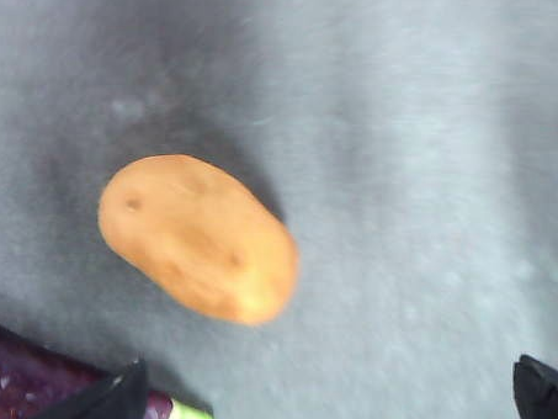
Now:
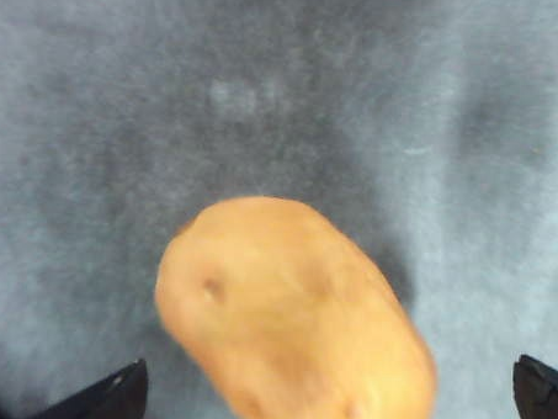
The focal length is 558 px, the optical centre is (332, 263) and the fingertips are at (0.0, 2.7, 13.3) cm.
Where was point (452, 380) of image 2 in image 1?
[326, 272]
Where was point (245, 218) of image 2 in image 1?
[146, 163]
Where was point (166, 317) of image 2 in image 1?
[109, 236]
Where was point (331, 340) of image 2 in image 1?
[212, 217]
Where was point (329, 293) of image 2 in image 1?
[205, 190]
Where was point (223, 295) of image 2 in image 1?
[139, 205]
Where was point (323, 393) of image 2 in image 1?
[214, 249]
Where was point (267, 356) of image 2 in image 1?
[174, 232]
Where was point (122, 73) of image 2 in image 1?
[51, 106]
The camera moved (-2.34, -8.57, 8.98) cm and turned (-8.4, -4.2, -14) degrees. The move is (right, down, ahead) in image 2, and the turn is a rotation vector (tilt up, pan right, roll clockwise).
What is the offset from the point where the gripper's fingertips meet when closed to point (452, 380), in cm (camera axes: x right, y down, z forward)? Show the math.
Same point in image 1: (326, 272)
Lens distortion: small
Without the rotation = (326, 272) rotated by (8.4, 4.2, 14) degrees = (375, 194)
Parallax in y = 194 - 380 = -186 px
Pixels from centre = 194 - 263 = -69 px
Depth = (focal length * move down - pixels from centre * move ahead) / parallax = (558 * (-8.57) - (-69) * 8.98) / (-186) = (-4782.06 - (-619.62)) / (-186) = -4162.44 / (-186) = 22.4 cm
Right of the camera = (x - centre x) * depth / focal length = (452 - 332) * 22.4 / 558 = 4.8 cm
Down from the camera = (y - centre y) * depth / focal length = (380 - 263) * 22.4 / 558 = 4.7 cm
From the fingertips = (right, down, depth) - fingertips = (4.8, 4.7, 22.4) - (0.0, 2.7, 13.3) = (4.8, 2.0, 9.1) cm
Would closing now pinch that exact spot? no
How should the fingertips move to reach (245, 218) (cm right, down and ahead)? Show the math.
Same point in image 1: (146, 163)
Lens distortion: small
Without the rotation = (146, 163) rotated by (8.4, 4.2, 14) degrees = (223, 41)
Parallax in y = 41 - 218 = -177 px
Pixels from centre = 41 - 263 = -222 px
Depth = (focal length * move down - pixels from centre * move ahead) / parallax = (558 * (-8.57) - (-222) * 8.98) / (-177) = (-4782.06 - (-1993.56)) / (-177) = -2788.5 / (-177) = 15.8 cm
Right of the camera = (x - centre x) * depth / focal length = (245 - 332) * 15.8 / 558 = -2.5 cm
Down from the camera = (y - centre y) * depth / focal length = (218 - 263) * 15.8 / 558 = -1.3 cm
From the fingertips = (right, down, depth) - fingertips = (-2.5, -1.3, 15.8) - (0.0, 2.7, 13.3) = (-2.5, -4.0, 2.5) cm
Would closing now pinch that exact spot? no
